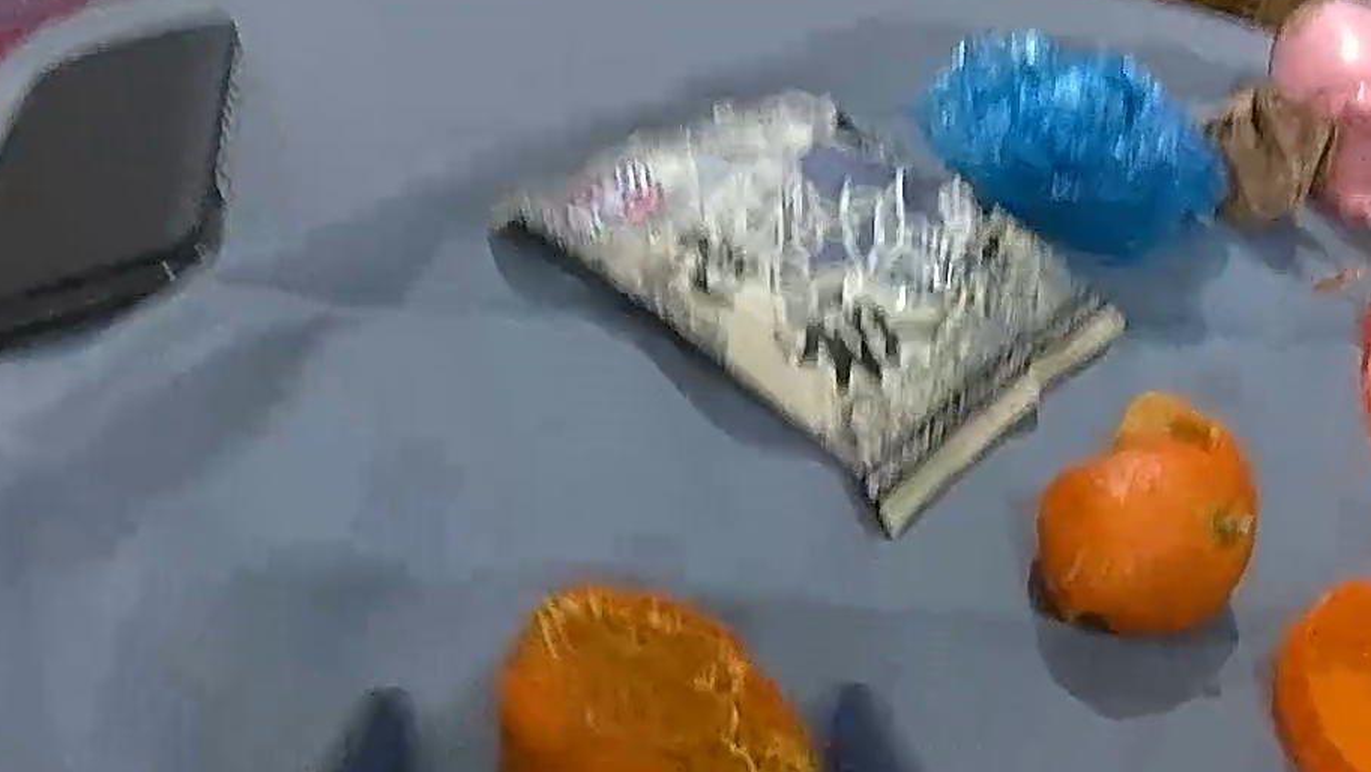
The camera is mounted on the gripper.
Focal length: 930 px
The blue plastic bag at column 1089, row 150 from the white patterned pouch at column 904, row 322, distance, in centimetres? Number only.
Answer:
8.4
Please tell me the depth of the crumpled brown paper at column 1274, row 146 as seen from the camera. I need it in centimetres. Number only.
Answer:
22.3
